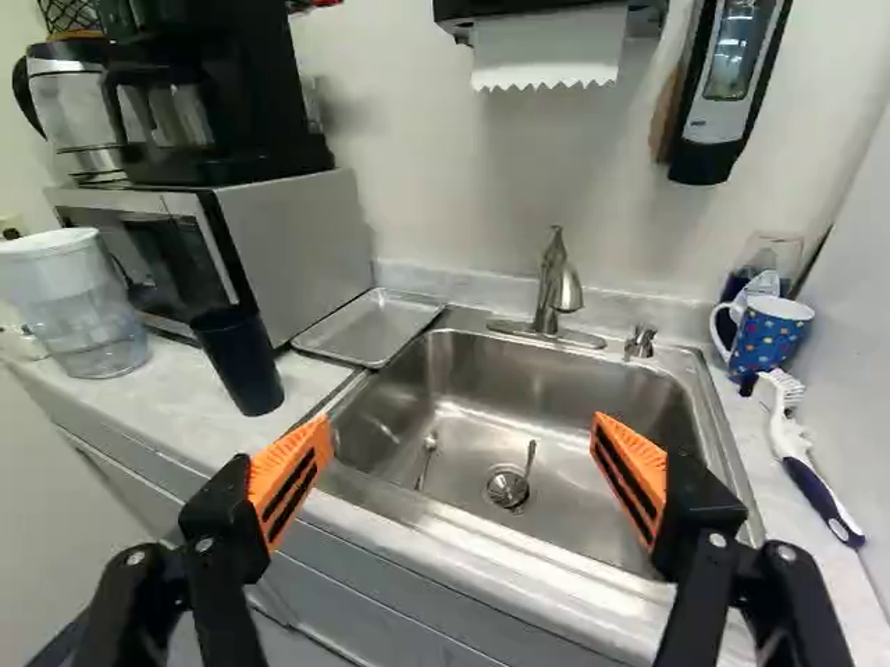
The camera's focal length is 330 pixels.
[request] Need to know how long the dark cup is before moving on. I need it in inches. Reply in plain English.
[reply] About 7.1 inches.
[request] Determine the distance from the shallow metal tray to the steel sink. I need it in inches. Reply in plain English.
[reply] The distance is about 15.5 inches.
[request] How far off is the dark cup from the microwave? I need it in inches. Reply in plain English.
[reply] The distance is about 8.5 inches.
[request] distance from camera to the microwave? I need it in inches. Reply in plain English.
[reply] Around 20.9 inches.
